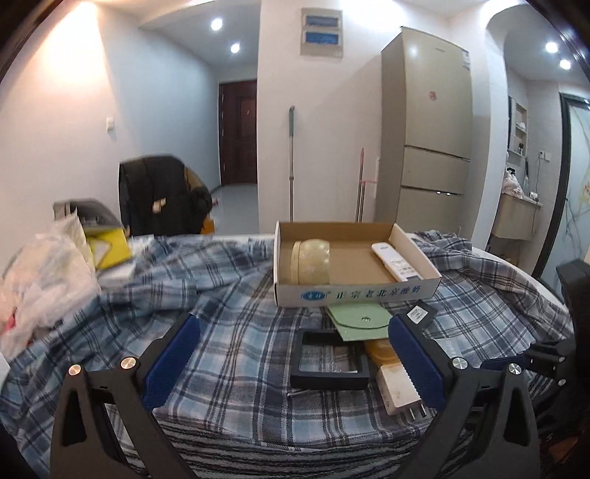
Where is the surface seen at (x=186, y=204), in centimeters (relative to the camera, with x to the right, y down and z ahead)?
(-68.8, -28.4, 131.1)

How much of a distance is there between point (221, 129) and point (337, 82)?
3.185 metres

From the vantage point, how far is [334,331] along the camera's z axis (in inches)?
8.87

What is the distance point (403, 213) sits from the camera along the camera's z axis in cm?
128.7

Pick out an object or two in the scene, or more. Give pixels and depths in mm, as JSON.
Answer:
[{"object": "plaid cloth", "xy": [236, 331], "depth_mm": 241}]

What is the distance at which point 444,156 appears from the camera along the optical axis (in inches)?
42.72

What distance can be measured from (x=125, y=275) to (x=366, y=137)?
5.625ft

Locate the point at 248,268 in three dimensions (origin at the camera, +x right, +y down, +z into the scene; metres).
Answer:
(-0.074, 0.032, 0.356)

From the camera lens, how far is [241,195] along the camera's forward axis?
3678 millimetres

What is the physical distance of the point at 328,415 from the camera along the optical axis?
157 mm

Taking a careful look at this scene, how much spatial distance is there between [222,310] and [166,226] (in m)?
1.257

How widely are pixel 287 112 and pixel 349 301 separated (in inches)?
62.86

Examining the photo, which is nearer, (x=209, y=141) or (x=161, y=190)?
(x=161, y=190)

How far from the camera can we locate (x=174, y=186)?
1248 mm

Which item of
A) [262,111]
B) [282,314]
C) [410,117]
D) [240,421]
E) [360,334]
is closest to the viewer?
[240,421]

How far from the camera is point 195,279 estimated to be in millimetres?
297

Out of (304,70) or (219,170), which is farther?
(219,170)

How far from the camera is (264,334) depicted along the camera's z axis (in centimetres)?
24.4
